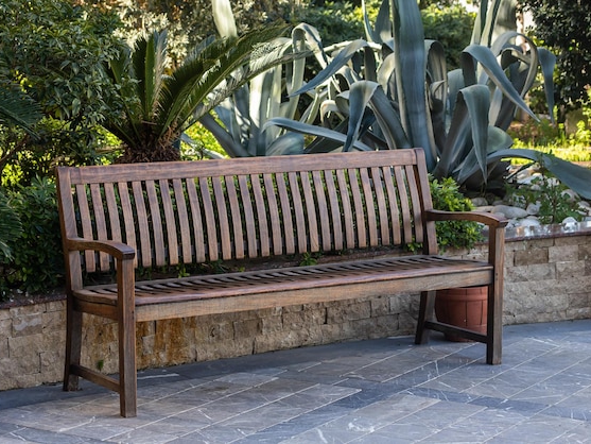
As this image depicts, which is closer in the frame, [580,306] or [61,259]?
[61,259]

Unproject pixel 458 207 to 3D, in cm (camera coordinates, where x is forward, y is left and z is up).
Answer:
(637, -102, 9)

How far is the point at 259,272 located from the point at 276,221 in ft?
0.97

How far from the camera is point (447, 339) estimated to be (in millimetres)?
6180

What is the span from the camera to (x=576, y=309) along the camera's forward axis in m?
6.77

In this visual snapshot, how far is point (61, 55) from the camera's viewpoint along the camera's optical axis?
17.6 feet

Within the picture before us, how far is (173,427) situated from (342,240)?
5.73ft

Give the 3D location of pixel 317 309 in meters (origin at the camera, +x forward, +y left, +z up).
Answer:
(6.08, -0.13, -0.52)

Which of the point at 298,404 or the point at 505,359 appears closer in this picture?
the point at 298,404

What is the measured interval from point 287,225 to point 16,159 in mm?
1810

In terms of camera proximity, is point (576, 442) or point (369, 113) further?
point (369, 113)

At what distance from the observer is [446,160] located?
7269 mm

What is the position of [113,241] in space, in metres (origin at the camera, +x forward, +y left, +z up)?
(4.71, 0.85, -0.09)

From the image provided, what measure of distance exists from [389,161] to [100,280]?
5.93ft

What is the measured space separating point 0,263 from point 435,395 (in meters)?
2.24

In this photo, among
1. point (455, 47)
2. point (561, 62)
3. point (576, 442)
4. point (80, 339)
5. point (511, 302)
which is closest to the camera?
point (576, 442)

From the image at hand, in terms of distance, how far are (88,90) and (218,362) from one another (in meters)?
1.65

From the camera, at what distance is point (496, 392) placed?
16.3ft

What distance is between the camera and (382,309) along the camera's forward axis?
20.7ft

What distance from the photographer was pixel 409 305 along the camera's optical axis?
21.0ft

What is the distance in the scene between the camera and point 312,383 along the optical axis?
5146mm

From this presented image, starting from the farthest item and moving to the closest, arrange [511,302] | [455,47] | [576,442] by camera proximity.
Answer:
[455,47] → [511,302] → [576,442]

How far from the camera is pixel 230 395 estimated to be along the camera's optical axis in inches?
195
